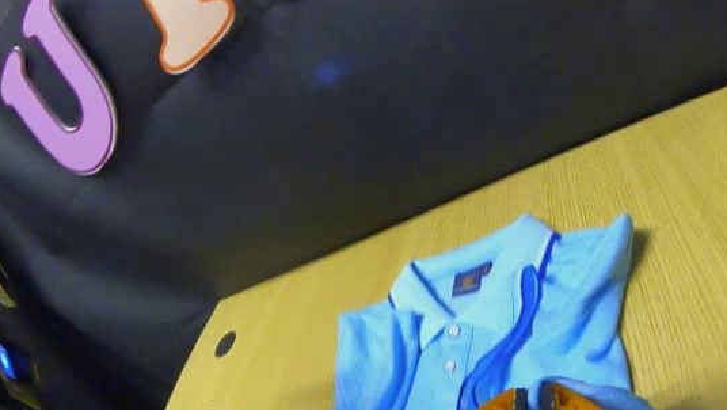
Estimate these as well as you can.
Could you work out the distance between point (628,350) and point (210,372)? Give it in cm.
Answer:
53 cm
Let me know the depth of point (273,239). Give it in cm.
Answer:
59 cm
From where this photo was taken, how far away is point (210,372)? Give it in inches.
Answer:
22 in
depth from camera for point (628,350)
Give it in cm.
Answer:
21 cm
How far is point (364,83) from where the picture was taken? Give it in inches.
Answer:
17 in
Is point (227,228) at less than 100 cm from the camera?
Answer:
yes
